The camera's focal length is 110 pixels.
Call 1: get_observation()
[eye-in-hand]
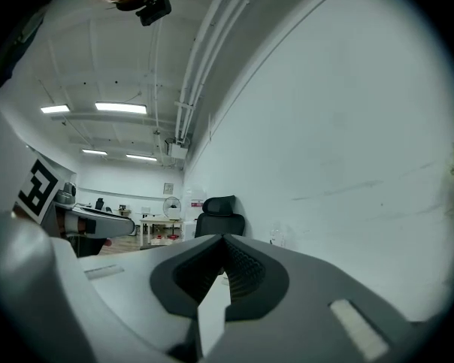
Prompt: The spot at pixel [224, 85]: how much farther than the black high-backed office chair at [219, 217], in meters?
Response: 0.53 m

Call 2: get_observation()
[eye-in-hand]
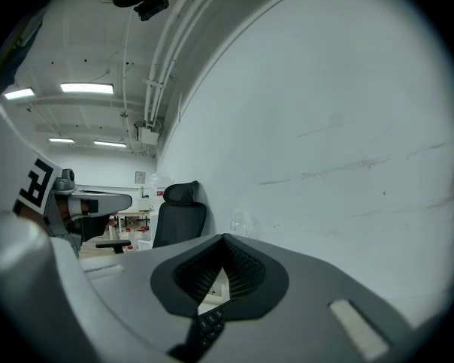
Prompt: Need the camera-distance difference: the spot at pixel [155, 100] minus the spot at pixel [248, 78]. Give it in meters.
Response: 1.14 m

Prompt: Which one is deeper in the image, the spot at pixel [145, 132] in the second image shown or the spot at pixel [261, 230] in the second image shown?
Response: the spot at pixel [145, 132] in the second image shown

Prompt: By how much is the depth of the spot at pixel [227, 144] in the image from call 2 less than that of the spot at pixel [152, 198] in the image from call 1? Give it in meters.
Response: 3.84 m

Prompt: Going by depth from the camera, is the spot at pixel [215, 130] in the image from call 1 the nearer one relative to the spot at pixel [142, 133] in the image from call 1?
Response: yep

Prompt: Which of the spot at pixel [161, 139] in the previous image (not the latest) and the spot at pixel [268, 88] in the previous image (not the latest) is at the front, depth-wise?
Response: the spot at pixel [268, 88] in the previous image (not the latest)

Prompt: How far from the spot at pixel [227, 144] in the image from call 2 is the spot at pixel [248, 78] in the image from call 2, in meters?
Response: 0.34 m

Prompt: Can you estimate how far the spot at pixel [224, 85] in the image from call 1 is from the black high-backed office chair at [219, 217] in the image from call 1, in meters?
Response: 1.79 m

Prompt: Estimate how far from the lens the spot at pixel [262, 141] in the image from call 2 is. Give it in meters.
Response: 0.36 m

